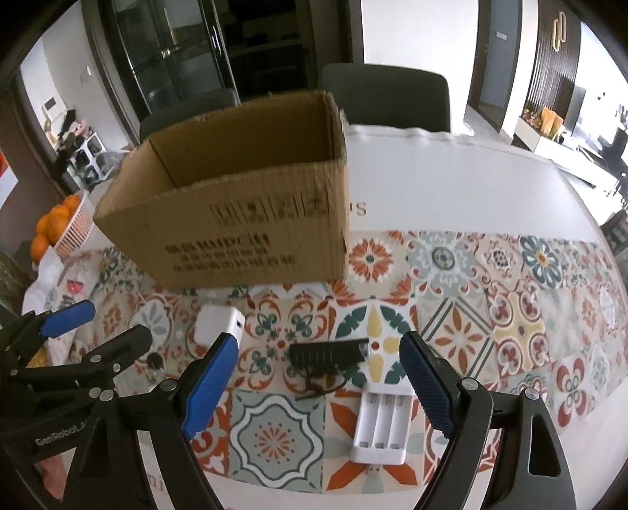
What's the camera's distance to the spot at <270, 145>? Round it. 0.26 m.
How far back from the lens is the spot at <110, 239>? Round it. 0.17 m.
From where the camera is, is the spot at <364, 163> the more distant one compared to the spot at <301, 168>? Yes.
0.1 m — is the spot at <518, 232> closer than that to the camera? No.
The spot at <364, 163> and the spot at <270, 145>: distance? Round it. 0.18 m.
Please identify which of the spot at <174, 114> and the spot at <377, 381> is nearest the camera. The spot at <377, 381>.
